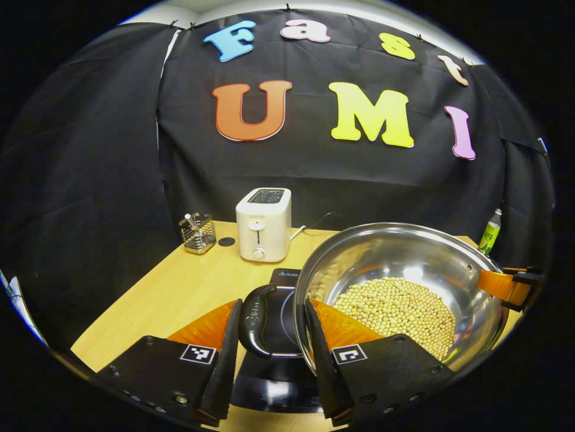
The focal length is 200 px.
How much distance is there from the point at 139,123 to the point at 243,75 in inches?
18.48

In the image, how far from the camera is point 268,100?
1.943 ft

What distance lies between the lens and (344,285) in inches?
8.11

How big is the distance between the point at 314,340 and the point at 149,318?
348mm

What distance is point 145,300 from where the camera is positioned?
279 millimetres

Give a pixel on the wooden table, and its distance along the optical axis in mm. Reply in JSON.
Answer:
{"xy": [166, 294], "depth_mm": 312}

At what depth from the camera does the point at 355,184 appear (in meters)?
0.68

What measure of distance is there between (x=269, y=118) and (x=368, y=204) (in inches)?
20.76

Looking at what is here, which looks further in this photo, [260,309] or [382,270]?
[382,270]

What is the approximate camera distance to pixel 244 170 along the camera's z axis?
0.68 meters

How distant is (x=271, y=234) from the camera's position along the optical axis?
434 millimetres

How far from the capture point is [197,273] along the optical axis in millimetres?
397

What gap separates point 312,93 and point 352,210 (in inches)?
21.33

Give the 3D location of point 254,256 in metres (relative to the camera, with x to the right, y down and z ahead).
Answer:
(-0.079, 0.111, 0.450)

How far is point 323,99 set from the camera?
0.59 metres

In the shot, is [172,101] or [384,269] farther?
[172,101]

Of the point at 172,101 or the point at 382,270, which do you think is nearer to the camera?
the point at 382,270

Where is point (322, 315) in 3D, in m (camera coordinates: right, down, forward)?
(0.024, 0.073, 0.108)
